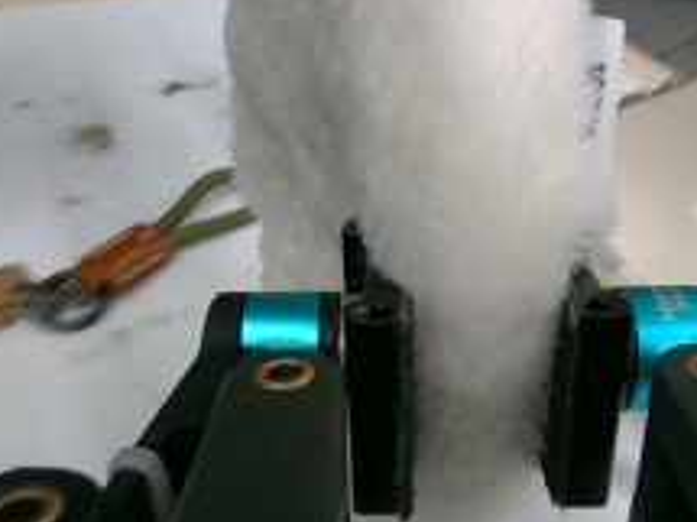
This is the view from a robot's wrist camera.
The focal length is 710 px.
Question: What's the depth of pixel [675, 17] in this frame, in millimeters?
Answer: 2124 mm

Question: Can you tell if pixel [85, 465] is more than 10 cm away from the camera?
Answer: Yep

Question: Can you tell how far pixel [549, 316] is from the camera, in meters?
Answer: 0.094 m

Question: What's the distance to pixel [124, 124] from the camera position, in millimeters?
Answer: 390 mm

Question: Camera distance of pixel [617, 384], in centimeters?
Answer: 8.6 cm

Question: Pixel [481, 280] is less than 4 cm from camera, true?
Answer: Nope

